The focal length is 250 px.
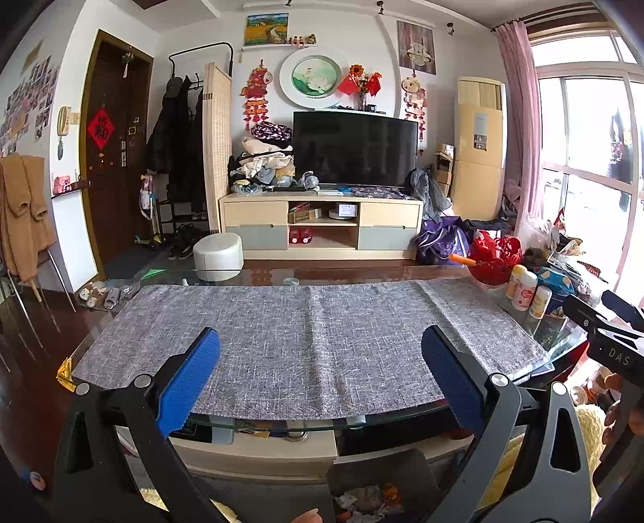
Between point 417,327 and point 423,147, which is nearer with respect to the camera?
point 417,327

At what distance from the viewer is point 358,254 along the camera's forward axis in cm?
182.7

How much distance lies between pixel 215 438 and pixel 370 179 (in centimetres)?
203.5

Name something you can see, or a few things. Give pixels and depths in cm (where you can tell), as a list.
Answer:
- grey cloth mat (306,334): 47.6 cm
- dark trash bin (378,483)
- glass coffee table (539,322)

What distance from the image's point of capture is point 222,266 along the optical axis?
4.388ft

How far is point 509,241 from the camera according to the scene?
692mm

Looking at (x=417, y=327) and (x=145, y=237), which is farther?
(x=145, y=237)

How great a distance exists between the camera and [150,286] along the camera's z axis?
60.6 cm

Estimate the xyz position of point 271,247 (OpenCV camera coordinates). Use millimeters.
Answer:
(-373, -86, 1763)

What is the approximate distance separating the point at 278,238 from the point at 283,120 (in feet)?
3.484

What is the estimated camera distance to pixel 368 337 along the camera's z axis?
1.543 feet

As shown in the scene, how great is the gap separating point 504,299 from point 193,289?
891 millimetres

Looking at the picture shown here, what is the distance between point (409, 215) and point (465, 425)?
181.7cm

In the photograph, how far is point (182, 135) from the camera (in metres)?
1.693

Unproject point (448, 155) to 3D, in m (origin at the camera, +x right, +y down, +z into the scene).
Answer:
(1.069, -0.882, 1.779)

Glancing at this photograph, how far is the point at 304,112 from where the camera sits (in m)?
1.762

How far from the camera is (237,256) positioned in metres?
1.426

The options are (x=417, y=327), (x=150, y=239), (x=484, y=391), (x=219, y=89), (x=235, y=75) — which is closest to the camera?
(x=484, y=391)
